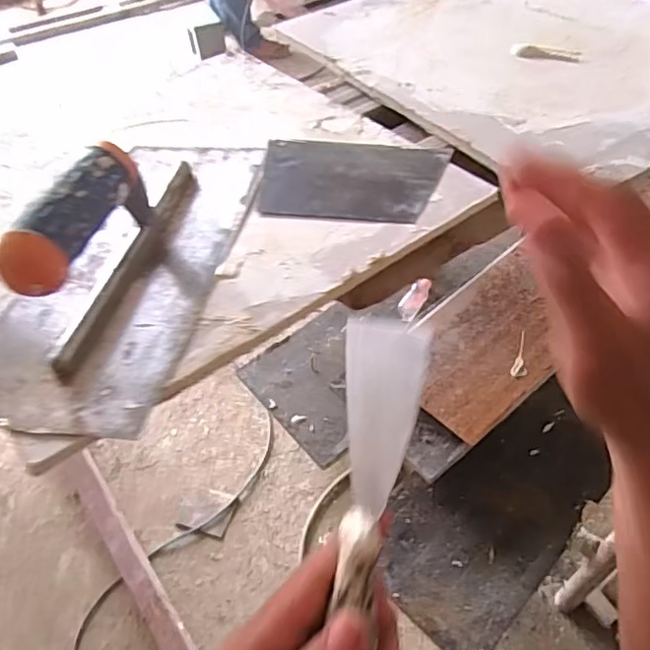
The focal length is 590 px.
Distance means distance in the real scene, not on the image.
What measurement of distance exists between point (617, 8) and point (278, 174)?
45.8 centimetres

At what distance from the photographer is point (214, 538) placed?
1603 millimetres

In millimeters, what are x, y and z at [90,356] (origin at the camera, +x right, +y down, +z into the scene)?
(-136, 18, 356)

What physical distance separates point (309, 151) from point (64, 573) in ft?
4.885

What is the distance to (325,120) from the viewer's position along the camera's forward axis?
1.691ft

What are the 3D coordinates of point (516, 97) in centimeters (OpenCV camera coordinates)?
(17.1, -20.2, 51.5)

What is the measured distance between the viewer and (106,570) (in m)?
1.572

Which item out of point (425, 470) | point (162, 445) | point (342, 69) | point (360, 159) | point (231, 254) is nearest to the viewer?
point (231, 254)

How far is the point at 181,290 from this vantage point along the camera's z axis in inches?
15.42

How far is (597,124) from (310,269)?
0.280 meters

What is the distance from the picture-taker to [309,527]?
63.42 inches

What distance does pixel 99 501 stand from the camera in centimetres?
165.6

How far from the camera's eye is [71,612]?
4.941 feet

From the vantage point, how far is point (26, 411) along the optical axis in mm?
326

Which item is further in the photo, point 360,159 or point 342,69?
point 342,69

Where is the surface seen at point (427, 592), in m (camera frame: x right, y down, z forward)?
(0.119, 0.308, 0.664)

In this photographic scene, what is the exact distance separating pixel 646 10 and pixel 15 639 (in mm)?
1792

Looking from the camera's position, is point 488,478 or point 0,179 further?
point 488,478

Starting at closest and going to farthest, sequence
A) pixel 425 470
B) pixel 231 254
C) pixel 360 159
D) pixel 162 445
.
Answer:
pixel 231 254 < pixel 360 159 < pixel 425 470 < pixel 162 445

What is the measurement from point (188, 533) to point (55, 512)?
38.5 centimetres

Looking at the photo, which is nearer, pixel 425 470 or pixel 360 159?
pixel 360 159

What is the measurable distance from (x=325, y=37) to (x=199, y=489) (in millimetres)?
1346

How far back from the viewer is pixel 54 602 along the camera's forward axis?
5.021 feet
